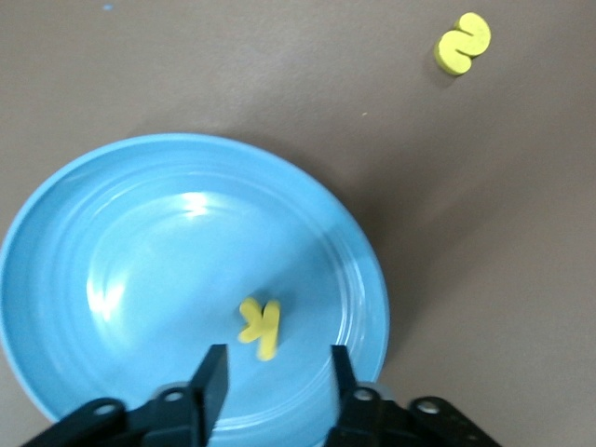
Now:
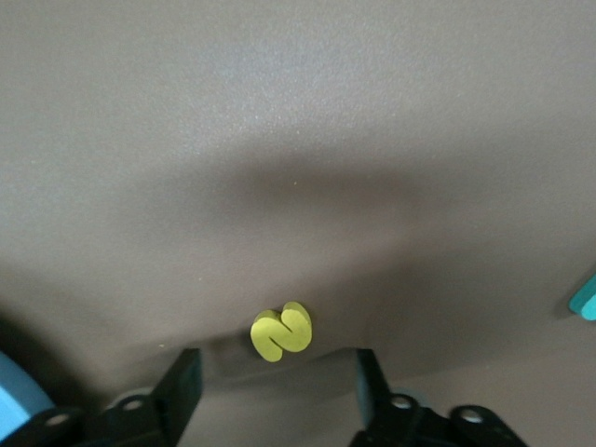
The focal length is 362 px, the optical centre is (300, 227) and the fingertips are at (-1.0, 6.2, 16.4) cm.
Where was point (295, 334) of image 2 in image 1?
[477, 36]
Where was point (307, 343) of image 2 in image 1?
[488, 39]
